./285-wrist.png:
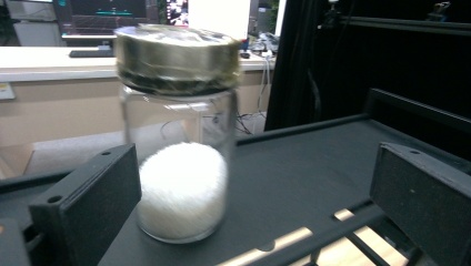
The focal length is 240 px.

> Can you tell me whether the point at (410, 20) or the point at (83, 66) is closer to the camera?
The point at (410, 20) is in front.
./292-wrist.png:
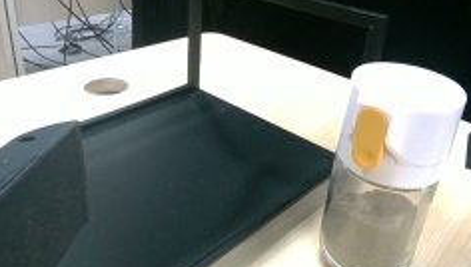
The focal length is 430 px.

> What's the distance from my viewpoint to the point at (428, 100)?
About 0.7 feet from the camera.
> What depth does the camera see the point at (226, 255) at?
The camera is 0.9 feet from the point at (226, 255).
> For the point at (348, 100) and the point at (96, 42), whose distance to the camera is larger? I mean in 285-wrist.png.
The point at (96, 42) is further away.
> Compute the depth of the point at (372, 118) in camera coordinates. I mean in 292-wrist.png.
Looks like 0.7 feet.
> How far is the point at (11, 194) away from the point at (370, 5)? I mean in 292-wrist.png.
Around 3.8 feet.
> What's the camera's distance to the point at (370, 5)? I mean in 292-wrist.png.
Depth: 3.6 feet.
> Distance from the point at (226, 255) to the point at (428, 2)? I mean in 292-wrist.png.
The distance is about 3.1 feet.
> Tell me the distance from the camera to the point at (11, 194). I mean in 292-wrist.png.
The point at (11, 194) sits about 0.2 feet away.
